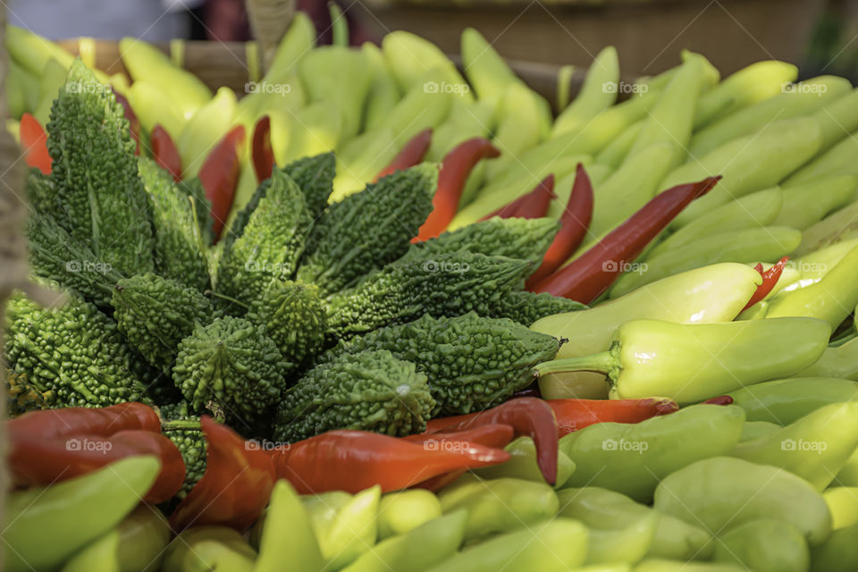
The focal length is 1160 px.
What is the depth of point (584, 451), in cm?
50.6
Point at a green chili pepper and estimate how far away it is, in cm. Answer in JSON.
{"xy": [700, 356], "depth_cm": 55.3}
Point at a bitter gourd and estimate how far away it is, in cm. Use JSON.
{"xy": [460, 357], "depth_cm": 52.3}
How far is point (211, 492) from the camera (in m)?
0.475
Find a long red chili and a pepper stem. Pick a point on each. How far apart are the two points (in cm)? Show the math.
Long red chili: pixel (374, 462), depth ≈ 47.8 cm
Pepper stem: pixel (578, 365), depth ≈ 56.0 cm
Offset across the image ≈ 10.1 cm
Depth offset = 56.0 − 47.8 = 8.2 cm
Straight-line distance = √(offset across the image² + depth offset²) = √(10.1² + 8.2²) = 13.0 cm
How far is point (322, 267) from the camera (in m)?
0.583
